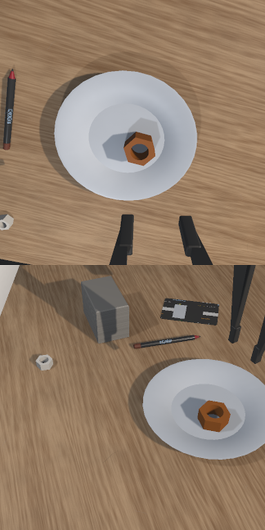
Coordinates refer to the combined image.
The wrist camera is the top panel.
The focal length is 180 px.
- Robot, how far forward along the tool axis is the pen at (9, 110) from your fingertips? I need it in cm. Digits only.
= 11.7
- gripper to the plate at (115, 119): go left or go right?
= left
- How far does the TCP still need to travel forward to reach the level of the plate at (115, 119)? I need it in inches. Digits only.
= 4.6
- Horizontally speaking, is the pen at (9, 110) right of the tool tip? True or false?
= False
